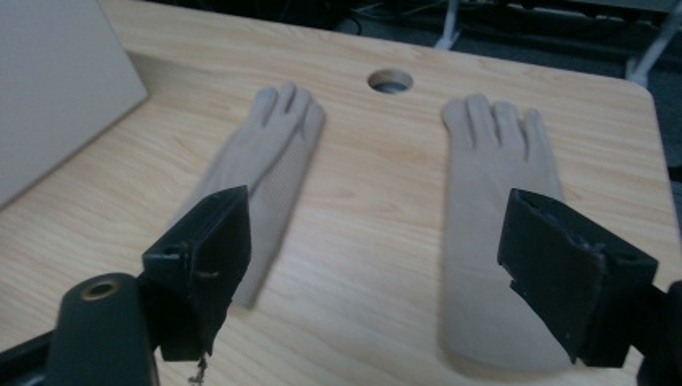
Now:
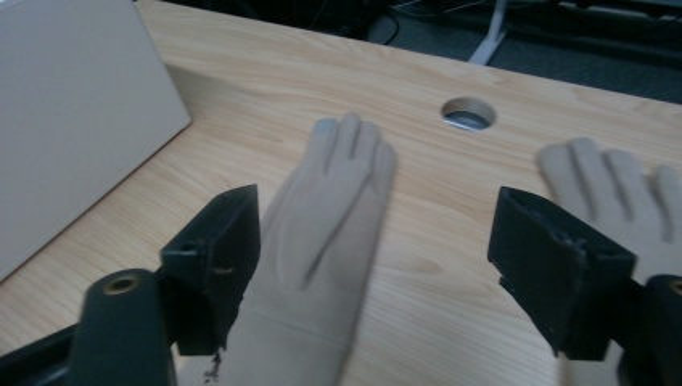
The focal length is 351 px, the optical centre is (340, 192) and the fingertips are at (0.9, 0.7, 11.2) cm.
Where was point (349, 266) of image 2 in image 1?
[279, 193]
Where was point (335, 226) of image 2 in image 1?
[268, 166]
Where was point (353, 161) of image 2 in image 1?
[286, 117]
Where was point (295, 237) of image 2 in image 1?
[234, 174]
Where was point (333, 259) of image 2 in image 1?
[265, 189]
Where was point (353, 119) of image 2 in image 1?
[289, 87]
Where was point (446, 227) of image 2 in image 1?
[363, 165]
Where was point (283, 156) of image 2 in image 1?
[230, 120]
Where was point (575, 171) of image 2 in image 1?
[467, 118]
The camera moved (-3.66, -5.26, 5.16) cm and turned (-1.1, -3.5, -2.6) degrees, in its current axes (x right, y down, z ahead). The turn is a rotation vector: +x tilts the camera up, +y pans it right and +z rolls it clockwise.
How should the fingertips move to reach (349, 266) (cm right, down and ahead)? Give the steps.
Same point in image 1: (279, 193)
Lens distortion: small
Without the rotation = (279, 193) rotated by (1.1, 3.5, 2.6) degrees = (301, 184)
Disparity in y = 184 - 266 = -82 px
Pixels from centre = 184 - 192 = -8 px
Depth = (focal length * move down - pixels from centre * move ahead) / disparity = (351 * (-5.26) - (-8) * 5.16) / (-82) = (-1846.26 - (-41.28)) / (-82) = -1804.98 / (-82) = 22.0 cm
Right of the camera = (x - centre x) * depth / focal length = (349 - 340) * 22.0 / 351 = 0.6 cm
Down from the camera = (y - centre y) * depth / focal length = (266 - 192) * 22.0 / 351 = 4.6 cm
From the fingertips = (right, down, depth) - fingertips = (0.6, 4.6, 22.0) - (0.9, 0.7, 11.2) = (-0.3, 3.9, 10.8) cm
If I closed now, would that point be between the fingertips? no
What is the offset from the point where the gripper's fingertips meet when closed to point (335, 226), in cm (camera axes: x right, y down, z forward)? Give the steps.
Same point in image 1: (268, 166)
Lens distortion: small
Without the rotation = (268, 166) rotated by (1.1, 3.5, 2.6) degrees = (291, 157)
Disparity in y = 157 - 226 = -69 px
Pixels from centre = 157 - 192 = -35 px
Depth = (focal length * move down - pixels from centre * move ahead) / disparity = (351 * (-5.26) - (-35) * 5.16) / (-69) = (-1846.26 - (-180.6)) / (-69) = -1665.66 / (-69) = 24.1 cm
Right of the camera = (x - centre x) * depth / focal length = (335 - 340) * 24.1 / 351 = -0.3 cm
Down from the camera = (y - centre y) * depth / focal length = (226 - 192) * 24.1 / 351 = 2.3 cm
From the fingertips = (right, down, depth) - fingertips = (-0.3, 2.3, 24.1) - (0.9, 0.7, 11.2) = (-1.2, 1.6, 12.9) cm
If I closed now, would that point be between the fingertips? no
